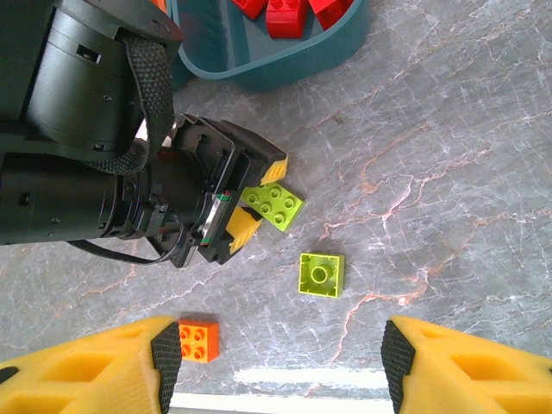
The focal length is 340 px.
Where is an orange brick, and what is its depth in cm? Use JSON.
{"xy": [197, 341], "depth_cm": 30.7}
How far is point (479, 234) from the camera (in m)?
0.241
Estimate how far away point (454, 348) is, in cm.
7.1
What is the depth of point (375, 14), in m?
0.283
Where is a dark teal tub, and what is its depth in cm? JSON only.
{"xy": [285, 68], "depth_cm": 26.5}
